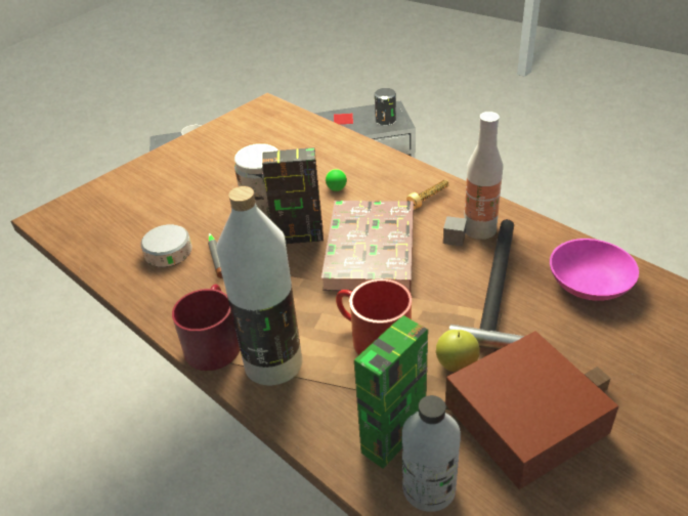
**Give the depth of the mug @ (374, 307) relative to the camera.**
Its depth is about 1.083 metres.

**Need to know the nearer one: the bowl @ (593, 268) or the box @ (529, 407).**
The box is nearer.

**How far is the bottle @ (483, 181) from me, looking through this camera?**
1.167 metres.

**Depth to the spot at (339, 260), please.**
About 1.179 metres from the camera.

**Q: distance between the box @ (529, 407) and the bottle @ (483, 181)?**
~0.423 metres

**Determine the distance from the spot at (452, 414) to the bowl @ (593, 268).**
0.390 metres or so.

